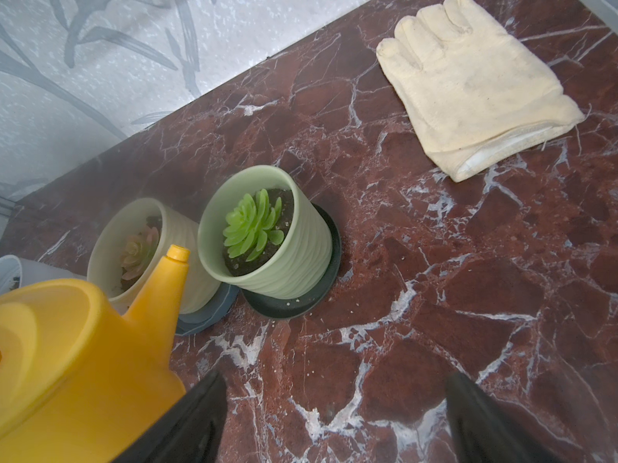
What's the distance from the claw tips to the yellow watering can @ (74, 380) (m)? 0.129 m.
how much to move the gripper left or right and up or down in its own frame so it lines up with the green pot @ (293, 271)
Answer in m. 0.037 m left and 0.040 m down.
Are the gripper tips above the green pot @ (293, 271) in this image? No.
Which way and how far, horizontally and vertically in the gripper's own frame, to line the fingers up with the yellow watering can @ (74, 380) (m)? 0.125 m left and 0.026 m down.
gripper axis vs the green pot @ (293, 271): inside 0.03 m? No.
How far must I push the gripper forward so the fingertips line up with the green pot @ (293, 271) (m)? 0.125 m.
